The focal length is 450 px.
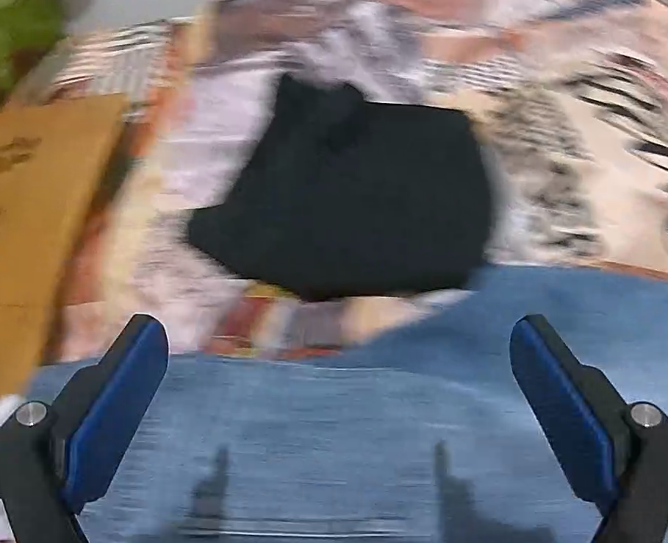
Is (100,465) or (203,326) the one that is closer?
(100,465)

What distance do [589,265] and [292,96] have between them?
33.4 centimetres

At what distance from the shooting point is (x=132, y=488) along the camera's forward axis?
8.80 inches

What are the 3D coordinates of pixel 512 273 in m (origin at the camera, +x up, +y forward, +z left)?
(-0.004, 0.263, -0.109)

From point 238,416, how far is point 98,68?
70.6 centimetres

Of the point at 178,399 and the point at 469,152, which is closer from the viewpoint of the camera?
the point at 178,399

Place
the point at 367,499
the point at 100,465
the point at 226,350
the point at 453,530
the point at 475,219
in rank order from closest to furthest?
the point at 100,465 < the point at 453,530 < the point at 367,499 < the point at 226,350 < the point at 475,219

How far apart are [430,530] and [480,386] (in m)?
0.080

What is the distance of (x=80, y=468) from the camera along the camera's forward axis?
0.067m

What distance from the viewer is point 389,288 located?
35.8cm

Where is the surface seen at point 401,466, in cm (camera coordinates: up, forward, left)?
(-9.8, 21.0, -3.3)

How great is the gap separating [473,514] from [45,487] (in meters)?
0.187

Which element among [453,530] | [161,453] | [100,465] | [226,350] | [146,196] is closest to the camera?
[100,465]

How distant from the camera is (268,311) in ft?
1.169

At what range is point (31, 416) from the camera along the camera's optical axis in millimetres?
71

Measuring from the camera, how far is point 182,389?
0.860 feet

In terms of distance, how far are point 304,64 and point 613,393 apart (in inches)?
19.93

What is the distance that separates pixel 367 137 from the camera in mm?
457

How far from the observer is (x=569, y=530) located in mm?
157

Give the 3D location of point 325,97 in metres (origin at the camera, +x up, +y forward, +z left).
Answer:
(0.185, 0.459, 0.010)

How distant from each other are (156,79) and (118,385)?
2.294 ft

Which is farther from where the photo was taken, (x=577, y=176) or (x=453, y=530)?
(x=577, y=176)

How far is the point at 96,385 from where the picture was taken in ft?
0.276
